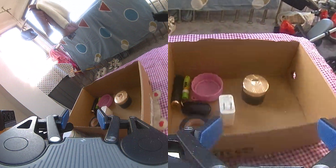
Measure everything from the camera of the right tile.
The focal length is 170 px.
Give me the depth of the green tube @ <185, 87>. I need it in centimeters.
Close to 34.6 centimeters.

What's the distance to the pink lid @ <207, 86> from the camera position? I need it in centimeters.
That's 36.9 centimeters.

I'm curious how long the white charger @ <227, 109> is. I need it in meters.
It's 0.063 meters long.

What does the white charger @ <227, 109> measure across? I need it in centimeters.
2.8 centimeters or so.

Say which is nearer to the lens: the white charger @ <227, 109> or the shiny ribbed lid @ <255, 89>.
The nearer one is the white charger.

